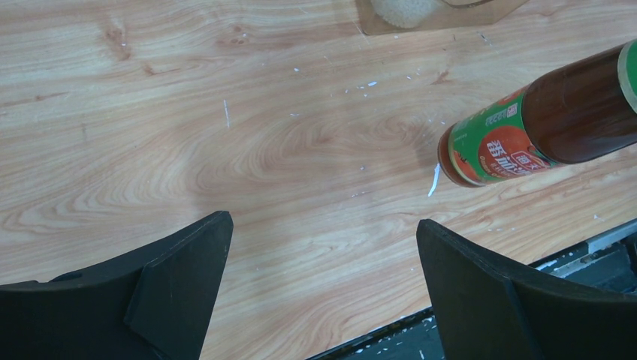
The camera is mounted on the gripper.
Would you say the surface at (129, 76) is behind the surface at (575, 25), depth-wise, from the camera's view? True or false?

false

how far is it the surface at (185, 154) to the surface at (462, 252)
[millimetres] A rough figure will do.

about 220 millimeters

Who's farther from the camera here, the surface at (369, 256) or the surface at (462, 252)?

the surface at (369, 256)

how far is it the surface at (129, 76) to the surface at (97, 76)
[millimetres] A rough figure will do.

about 22 millimeters

